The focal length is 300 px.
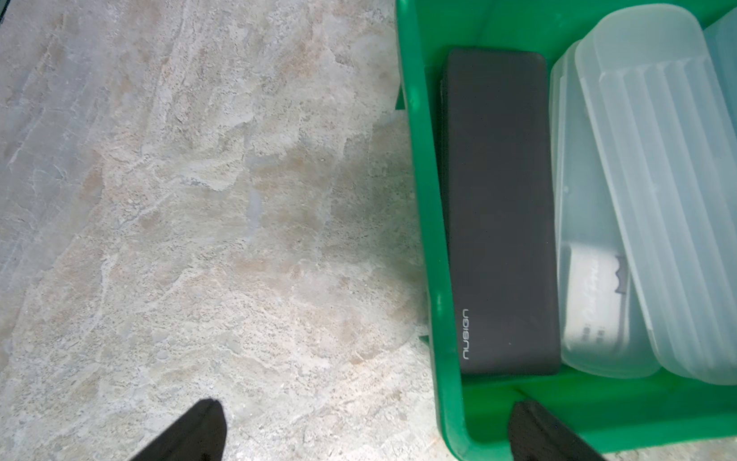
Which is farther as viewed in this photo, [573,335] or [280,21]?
[280,21]

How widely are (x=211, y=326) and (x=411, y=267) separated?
139 mm

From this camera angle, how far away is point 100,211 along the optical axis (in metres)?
0.207

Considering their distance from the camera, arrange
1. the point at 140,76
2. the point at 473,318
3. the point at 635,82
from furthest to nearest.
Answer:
the point at 140,76, the point at 635,82, the point at 473,318

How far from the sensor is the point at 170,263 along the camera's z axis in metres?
0.204

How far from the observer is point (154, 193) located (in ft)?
0.692

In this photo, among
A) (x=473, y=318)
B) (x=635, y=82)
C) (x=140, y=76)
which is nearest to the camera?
(x=473, y=318)

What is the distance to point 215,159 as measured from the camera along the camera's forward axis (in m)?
0.216

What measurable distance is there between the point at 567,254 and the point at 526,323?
53mm

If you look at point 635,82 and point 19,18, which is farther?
point 19,18

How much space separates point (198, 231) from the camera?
20.8 centimetres

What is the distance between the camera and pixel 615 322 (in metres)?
0.186

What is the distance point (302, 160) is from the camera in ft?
0.716

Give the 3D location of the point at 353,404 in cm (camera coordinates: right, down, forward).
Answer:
(-1.0, 10.7, 19.4)

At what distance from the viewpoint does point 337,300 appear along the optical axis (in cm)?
20.4

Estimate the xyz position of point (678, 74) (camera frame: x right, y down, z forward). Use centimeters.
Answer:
(19.8, -9.3, 19.6)

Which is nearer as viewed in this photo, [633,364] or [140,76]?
[633,364]

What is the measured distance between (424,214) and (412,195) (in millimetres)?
72

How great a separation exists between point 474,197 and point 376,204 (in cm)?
6.6

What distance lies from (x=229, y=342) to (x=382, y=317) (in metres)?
0.103

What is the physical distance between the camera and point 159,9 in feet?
0.765

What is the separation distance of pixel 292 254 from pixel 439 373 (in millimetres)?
120

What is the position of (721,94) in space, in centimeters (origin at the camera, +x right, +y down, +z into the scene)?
(22.4, -8.0, 19.4)
